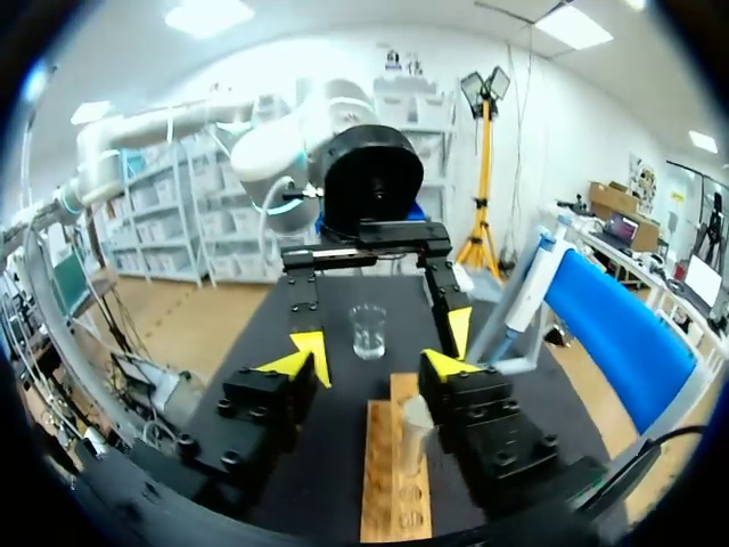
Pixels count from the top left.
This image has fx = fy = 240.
Range to the tube at (412, 433)? Tell me briefly.

Maybe 12 cm.

For this image, determine the depth of pixel (529, 378). Tell me briefly.

Depth: 34 cm.

please estimate depth for pixel (490, 311)
Tell me briefly.

54 cm.

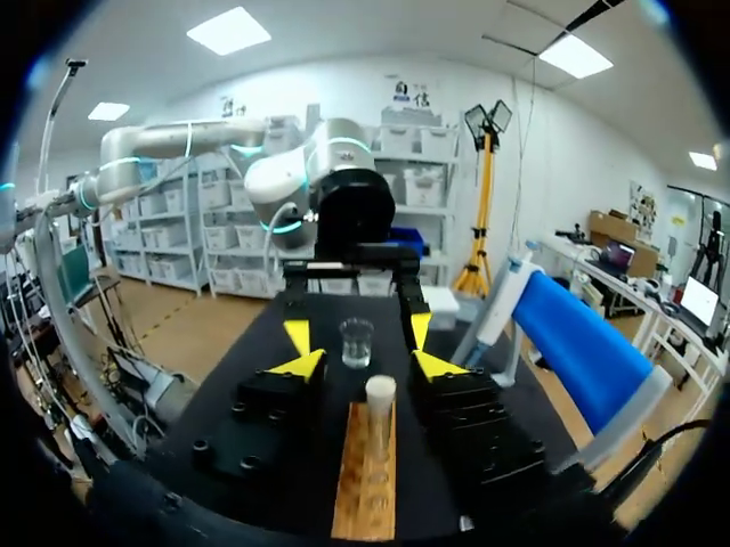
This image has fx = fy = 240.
Range to pixel (295, 128)? Tell me briefly.

Maybe 180 cm.

For this image, determine the depth of pixel (372, 360). Tell me briefly.

Depth: 48 cm.

please estimate depth for pixel (487, 245)
Tell me briefly.

233 cm.

